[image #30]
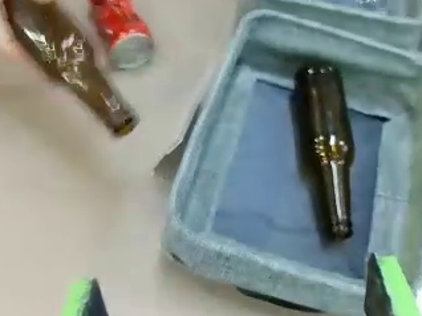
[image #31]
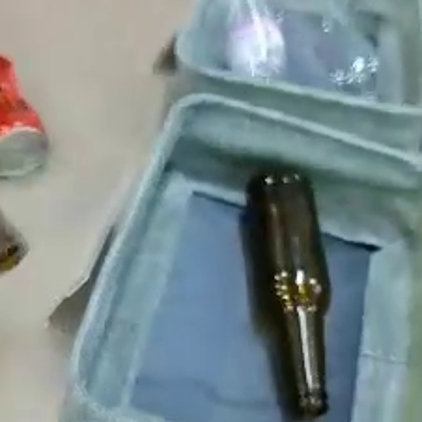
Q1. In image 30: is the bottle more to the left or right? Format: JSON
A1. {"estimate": "right"}

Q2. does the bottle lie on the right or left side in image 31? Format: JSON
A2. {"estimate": "right"}

